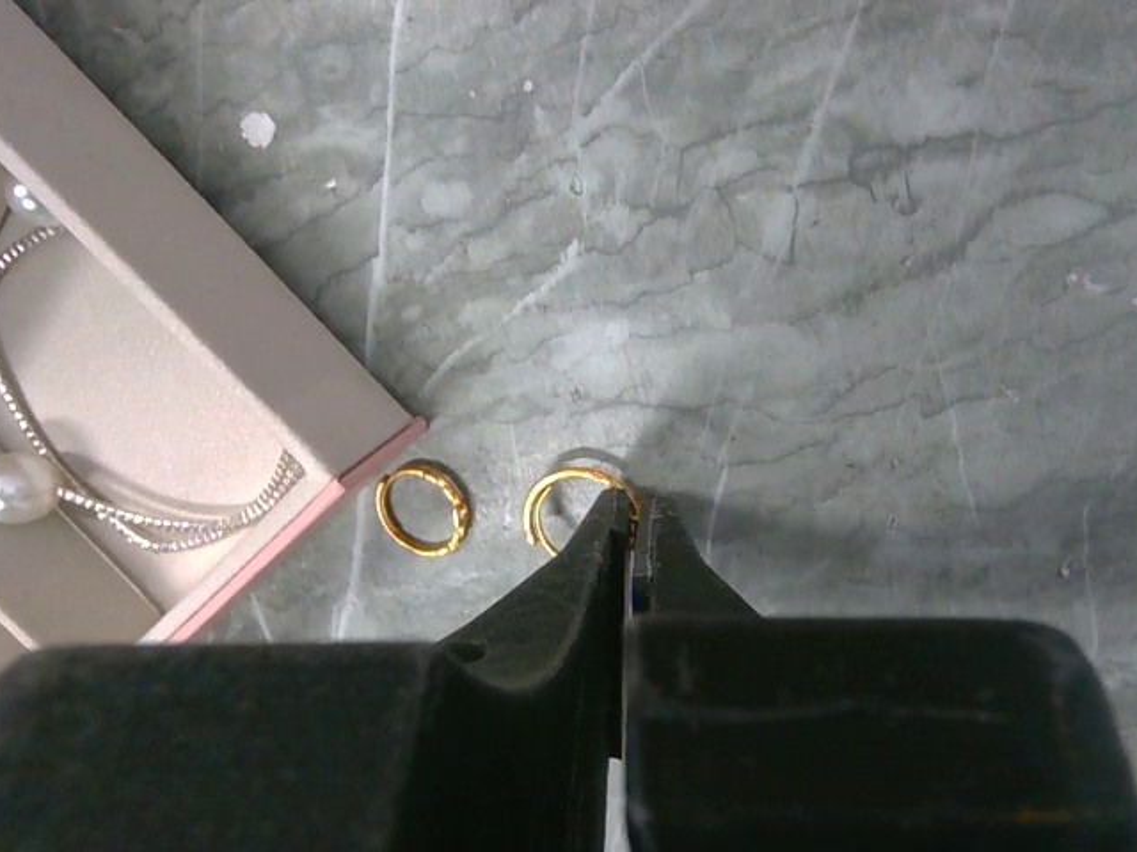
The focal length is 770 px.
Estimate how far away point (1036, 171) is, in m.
0.120
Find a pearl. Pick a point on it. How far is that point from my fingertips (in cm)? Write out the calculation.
Where the fingertips would meet: pixel (641, 519), depth ≈ 14.9 cm
Pearl: pixel (16, 480), depth ≈ 16.1 cm
Forward = object depth - fingertip depth = 16.1 - 14.9 = 1.2 cm
Right of the fingertips ≈ -13.3 cm
Down from the fingertips ≈ -0.6 cm
Straight-line distance = √(forward² + right² + down²) = √(1.2² + (-13.3)² + (-0.6)²) = 13.4 cm
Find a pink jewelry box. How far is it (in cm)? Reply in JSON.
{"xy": [43, 581], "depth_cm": 16.6}
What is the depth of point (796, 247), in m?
0.131
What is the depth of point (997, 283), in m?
0.126
